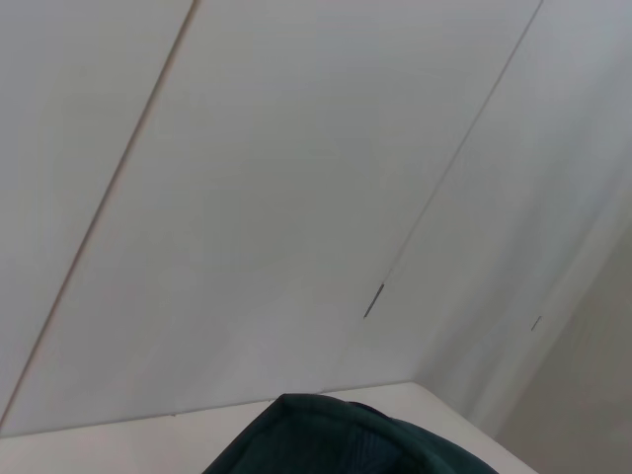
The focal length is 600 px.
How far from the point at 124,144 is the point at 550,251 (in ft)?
2.926

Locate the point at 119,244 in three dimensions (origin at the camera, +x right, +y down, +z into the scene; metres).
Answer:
(-0.112, 0.003, 0.357)

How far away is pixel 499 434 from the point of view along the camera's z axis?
1522mm

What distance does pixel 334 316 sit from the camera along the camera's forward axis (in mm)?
596

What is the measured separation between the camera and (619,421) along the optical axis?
1395mm

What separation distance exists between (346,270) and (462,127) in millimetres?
184

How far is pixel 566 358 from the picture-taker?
1.468m

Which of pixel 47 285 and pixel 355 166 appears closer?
pixel 47 285

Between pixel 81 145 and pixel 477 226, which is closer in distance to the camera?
pixel 81 145

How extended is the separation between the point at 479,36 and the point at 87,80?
14.47 inches

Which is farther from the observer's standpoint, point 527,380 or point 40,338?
point 527,380

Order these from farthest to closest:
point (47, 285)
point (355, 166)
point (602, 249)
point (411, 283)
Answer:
point (602, 249)
point (411, 283)
point (355, 166)
point (47, 285)

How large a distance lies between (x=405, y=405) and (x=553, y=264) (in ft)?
1.570

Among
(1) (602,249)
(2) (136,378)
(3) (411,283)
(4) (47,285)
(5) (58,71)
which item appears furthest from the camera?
(1) (602,249)

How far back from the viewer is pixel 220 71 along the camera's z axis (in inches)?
13.67

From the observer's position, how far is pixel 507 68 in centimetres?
60.2

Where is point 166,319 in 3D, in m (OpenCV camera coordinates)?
(-0.099, 0.056, 0.420)

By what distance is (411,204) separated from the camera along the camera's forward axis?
23.48 inches

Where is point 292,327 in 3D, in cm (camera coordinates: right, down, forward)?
(-1.5, 8.0, 55.0)

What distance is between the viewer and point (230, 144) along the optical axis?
38.0 centimetres

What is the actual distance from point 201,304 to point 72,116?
183mm

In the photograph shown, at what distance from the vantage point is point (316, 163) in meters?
0.453

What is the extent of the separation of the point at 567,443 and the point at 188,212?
1364 millimetres
